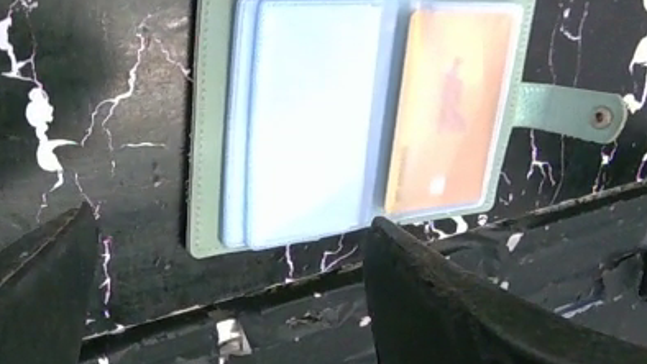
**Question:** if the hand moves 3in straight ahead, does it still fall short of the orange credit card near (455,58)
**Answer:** yes

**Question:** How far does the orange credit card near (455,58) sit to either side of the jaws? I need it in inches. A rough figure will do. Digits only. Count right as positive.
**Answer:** 4

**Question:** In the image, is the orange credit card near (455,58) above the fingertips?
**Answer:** yes

